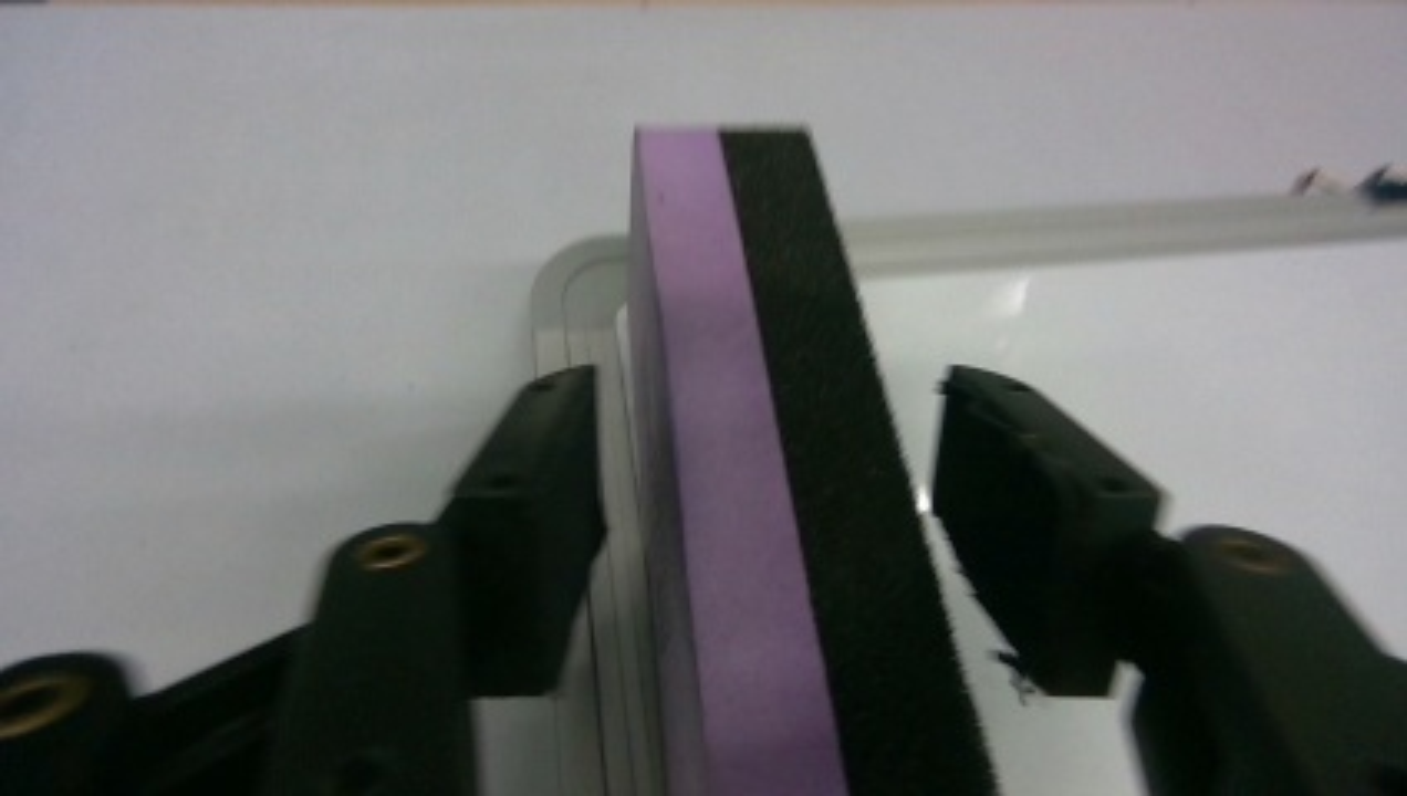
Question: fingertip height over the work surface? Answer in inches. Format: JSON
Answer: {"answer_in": 1.3}

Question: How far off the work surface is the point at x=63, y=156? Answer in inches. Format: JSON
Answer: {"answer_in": 0.0}

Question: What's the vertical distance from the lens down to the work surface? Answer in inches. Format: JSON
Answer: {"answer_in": 5.2}

